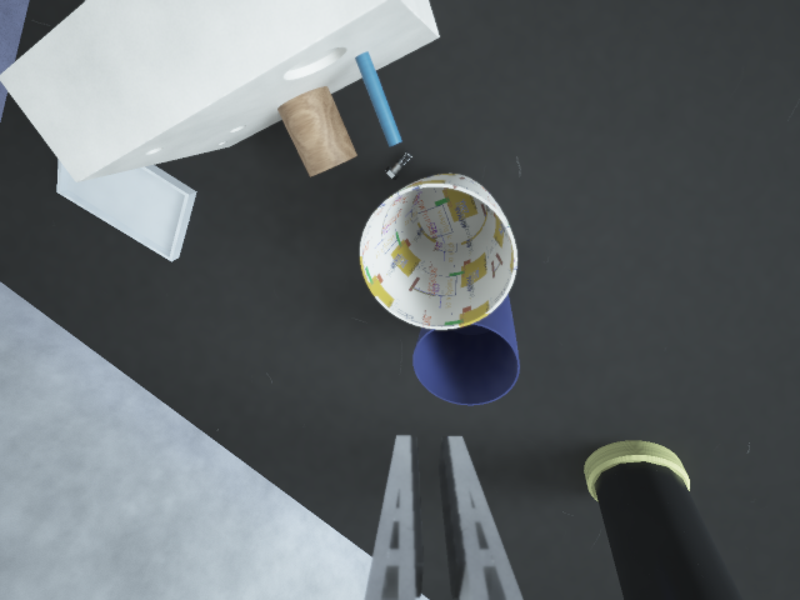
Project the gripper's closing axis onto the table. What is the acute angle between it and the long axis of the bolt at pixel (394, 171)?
~48°

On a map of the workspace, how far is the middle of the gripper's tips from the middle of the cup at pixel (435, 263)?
~1.9 centimetres

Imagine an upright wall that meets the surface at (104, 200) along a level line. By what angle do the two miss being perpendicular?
~0°

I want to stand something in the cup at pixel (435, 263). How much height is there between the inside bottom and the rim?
~10.0 centimetres

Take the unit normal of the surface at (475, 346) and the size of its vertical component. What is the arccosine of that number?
~88°

